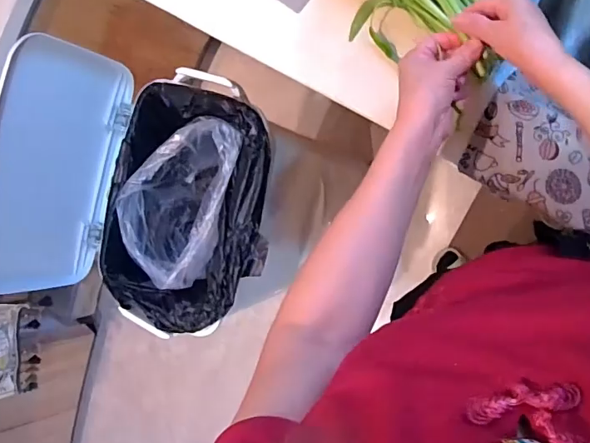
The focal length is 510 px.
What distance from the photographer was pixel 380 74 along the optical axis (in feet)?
1.889

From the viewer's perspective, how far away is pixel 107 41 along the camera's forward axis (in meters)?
1.140

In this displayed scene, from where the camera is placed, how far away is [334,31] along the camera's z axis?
0.588 metres

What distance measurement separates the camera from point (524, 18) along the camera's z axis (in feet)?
1.234

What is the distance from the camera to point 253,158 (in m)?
0.715

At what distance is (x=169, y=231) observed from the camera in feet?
3.089

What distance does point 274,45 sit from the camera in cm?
61.5

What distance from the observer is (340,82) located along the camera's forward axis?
23.23 inches

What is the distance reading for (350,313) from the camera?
40.7 cm
